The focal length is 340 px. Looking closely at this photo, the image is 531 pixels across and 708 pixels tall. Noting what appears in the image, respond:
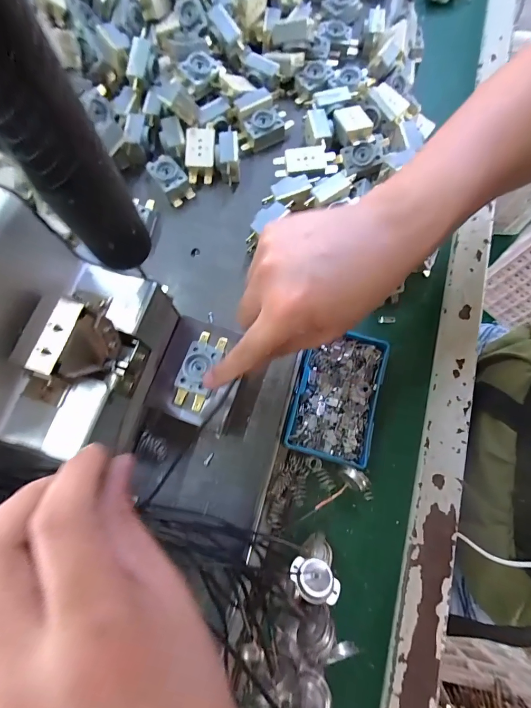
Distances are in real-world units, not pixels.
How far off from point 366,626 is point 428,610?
0.05m

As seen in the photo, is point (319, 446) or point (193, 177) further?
point (193, 177)

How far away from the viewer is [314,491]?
0.30 metres

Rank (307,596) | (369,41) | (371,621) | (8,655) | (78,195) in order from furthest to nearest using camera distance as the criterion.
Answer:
(369,41), (371,621), (307,596), (78,195), (8,655)

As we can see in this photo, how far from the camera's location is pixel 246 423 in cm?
28.7

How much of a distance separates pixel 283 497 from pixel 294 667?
0.11 m

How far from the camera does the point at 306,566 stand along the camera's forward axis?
250 mm

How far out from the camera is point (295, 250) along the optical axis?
19.2 cm

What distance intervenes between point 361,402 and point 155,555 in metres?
0.21

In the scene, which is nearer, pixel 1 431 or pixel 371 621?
pixel 1 431

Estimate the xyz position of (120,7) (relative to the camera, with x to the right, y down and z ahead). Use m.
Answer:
(-0.150, -0.358, 0.355)

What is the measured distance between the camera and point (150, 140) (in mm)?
346

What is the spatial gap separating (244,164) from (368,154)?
0.12 metres

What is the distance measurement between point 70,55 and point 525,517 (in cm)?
57.2

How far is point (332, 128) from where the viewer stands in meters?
0.34

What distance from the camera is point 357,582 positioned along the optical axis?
0.933 ft

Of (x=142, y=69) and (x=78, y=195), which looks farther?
(x=142, y=69)

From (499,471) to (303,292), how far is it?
25.9 cm

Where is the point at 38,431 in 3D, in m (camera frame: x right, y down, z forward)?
(-0.136, 0.047, 0.206)

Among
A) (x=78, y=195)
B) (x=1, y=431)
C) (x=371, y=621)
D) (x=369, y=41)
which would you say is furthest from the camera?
(x=369, y=41)

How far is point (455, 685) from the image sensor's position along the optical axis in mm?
584

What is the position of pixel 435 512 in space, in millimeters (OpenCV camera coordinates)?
(144, 135, 292)

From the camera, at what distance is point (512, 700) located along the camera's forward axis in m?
0.55
